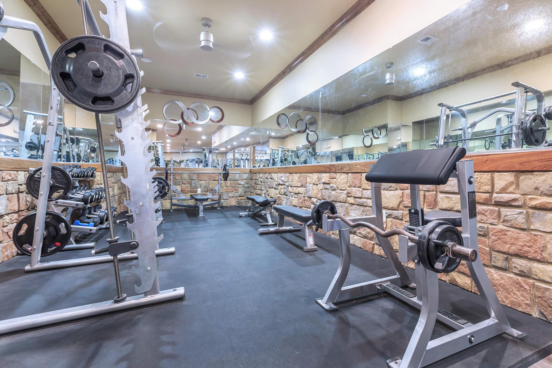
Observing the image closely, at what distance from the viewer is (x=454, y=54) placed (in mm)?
1742

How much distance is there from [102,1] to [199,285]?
1.74m

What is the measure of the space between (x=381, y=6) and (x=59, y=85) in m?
2.91

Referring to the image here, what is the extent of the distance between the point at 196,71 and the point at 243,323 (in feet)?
15.5

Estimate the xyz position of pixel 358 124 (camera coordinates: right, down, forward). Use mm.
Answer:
(952, -692, 2701)

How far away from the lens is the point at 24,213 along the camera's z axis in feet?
7.38

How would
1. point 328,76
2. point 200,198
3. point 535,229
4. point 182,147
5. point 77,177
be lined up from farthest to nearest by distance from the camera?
point 182,147
point 200,198
point 328,76
point 77,177
point 535,229

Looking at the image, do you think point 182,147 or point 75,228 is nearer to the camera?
point 75,228

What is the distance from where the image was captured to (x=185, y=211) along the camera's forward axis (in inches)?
203

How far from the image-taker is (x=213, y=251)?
8.18ft

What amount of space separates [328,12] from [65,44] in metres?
2.95

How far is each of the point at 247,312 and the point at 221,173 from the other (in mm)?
4593

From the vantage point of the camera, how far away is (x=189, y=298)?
1.53 meters

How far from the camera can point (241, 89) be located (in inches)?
221

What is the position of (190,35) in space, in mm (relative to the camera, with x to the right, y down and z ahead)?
(-1287, -2235, 3533)

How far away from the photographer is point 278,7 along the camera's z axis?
9.68 feet

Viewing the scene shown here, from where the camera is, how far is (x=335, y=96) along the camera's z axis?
10.3ft

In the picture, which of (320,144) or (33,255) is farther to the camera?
(320,144)

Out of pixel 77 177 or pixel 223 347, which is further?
pixel 77 177

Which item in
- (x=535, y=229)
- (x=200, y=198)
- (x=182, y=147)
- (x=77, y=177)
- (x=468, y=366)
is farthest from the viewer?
(x=182, y=147)

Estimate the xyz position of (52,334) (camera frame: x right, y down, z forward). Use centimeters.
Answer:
(-113, 76, 118)

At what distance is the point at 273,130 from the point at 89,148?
3.24 meters

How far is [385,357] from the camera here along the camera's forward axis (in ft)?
3.36
